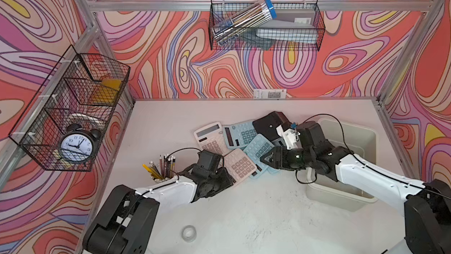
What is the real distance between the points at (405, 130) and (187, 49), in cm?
96.4
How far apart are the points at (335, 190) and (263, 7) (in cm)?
58.9
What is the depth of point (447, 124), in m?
0.865
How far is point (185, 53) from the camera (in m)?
1.088
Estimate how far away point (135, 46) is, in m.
1.056
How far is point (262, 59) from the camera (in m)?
1.112
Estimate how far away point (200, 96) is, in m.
1.252
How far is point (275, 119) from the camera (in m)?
1.074
